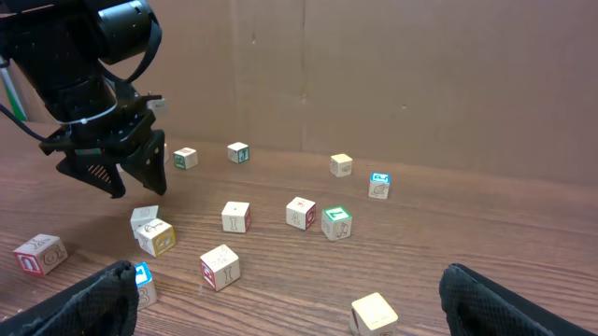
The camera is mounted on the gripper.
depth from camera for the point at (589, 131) Roughly 49.3 centimetres from the viewpoint.
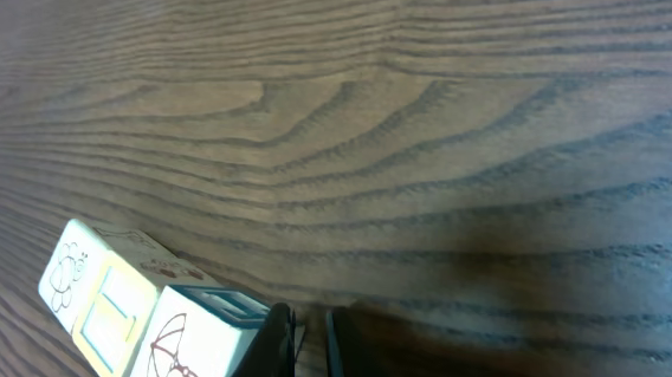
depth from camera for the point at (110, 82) Roughly 21.0 centimetres from the viewpoint.
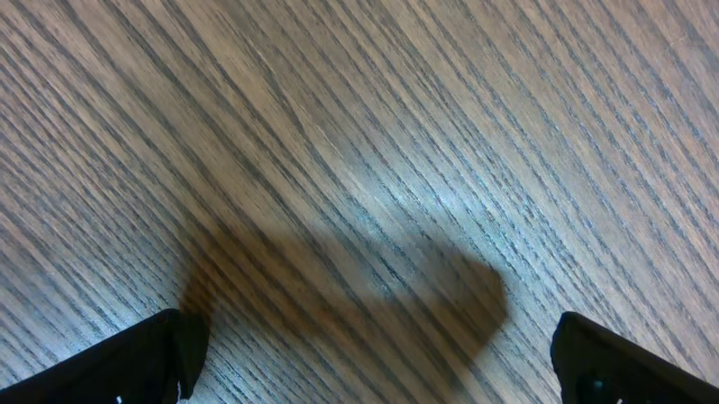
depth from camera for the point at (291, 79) Roughly 9.6 centimetres from the viewpoint.
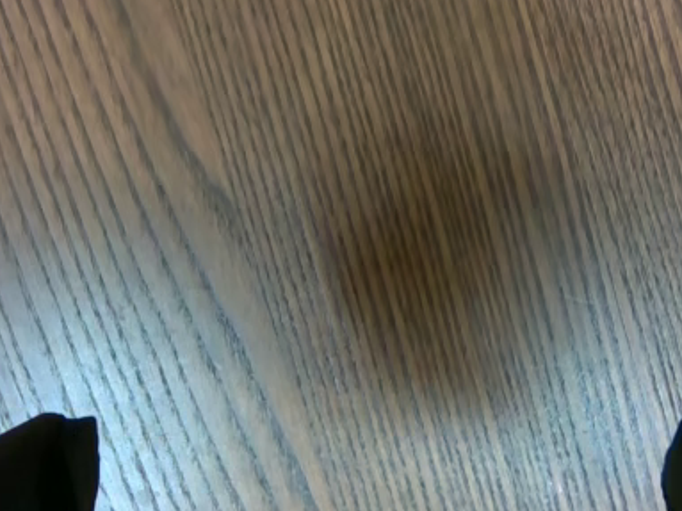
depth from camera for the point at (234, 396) Roughly 16.3 centimetres from the viewpoint.
